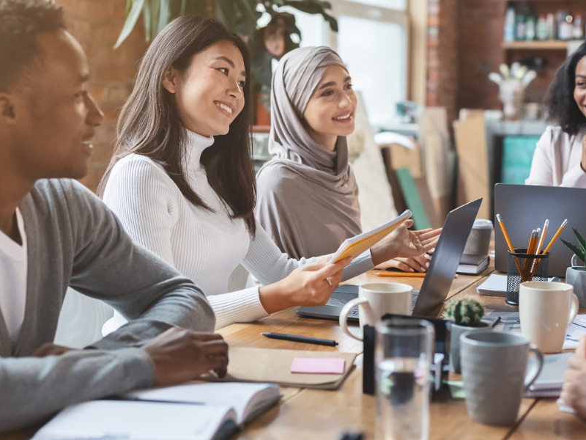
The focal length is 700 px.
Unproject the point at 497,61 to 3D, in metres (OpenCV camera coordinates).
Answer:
(1.65, -1.28, 5.61)

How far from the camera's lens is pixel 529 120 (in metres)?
5.11

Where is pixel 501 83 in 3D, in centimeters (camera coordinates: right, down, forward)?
(156, -102, 521)

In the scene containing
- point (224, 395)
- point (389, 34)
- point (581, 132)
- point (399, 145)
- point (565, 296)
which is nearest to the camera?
point (224, 395)

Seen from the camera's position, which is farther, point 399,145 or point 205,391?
point 399,145

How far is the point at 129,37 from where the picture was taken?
9.77 feet

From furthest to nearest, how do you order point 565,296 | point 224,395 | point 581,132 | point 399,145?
point 399,145, point 581,132, point 565,296, point 224,395

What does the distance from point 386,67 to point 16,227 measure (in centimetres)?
439

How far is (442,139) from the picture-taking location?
15.9 feet

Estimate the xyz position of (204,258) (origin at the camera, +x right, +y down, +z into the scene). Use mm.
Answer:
(-213, 93, 1690)

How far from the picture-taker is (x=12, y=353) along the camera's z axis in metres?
1.05

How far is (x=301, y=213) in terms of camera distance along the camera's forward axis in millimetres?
2207

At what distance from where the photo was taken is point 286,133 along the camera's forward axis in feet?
7.78

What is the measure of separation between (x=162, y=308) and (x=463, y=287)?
810 mm

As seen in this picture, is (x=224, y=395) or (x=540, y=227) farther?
(x=540, y=227)

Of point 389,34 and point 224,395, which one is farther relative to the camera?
point 389,34

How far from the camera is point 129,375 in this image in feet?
3.01

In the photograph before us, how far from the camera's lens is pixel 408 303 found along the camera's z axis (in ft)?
3.84

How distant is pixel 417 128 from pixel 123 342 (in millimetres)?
3866

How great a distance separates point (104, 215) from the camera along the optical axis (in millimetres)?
1210

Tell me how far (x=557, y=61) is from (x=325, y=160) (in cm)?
382

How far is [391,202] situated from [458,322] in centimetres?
293

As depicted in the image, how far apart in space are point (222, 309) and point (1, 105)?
2.16 feet
